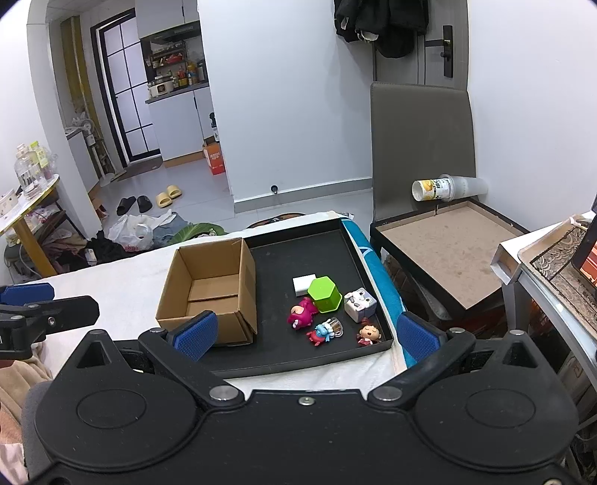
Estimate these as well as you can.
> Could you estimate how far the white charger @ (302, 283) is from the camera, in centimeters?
55.8 cm
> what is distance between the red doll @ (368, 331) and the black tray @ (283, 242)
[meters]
0.335 m
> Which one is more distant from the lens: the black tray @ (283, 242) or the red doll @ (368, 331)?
the black tray
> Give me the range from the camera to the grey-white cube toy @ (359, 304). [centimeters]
47.7 cm
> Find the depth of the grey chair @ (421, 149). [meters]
0.775 m
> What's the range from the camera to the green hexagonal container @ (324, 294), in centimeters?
48.9 cm
